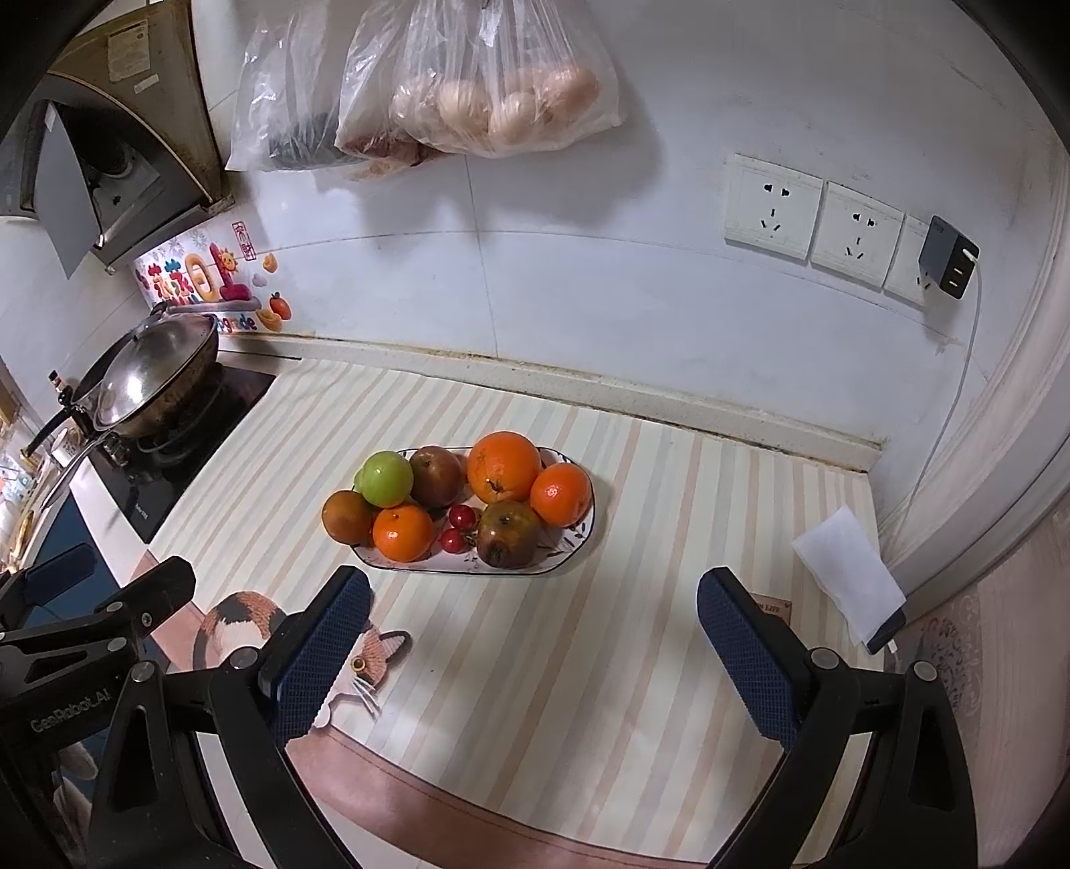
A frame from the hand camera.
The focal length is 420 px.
Planning a pinch grasp: is the green apple near (384, 480) narrower than the 9 centimetres finger gap? True or false? Answer: true
How far is the green apple near (384, 480) from me, looking through this camera? Roughly is fine. Don't use digits. Answer: thirty-seven centimetres
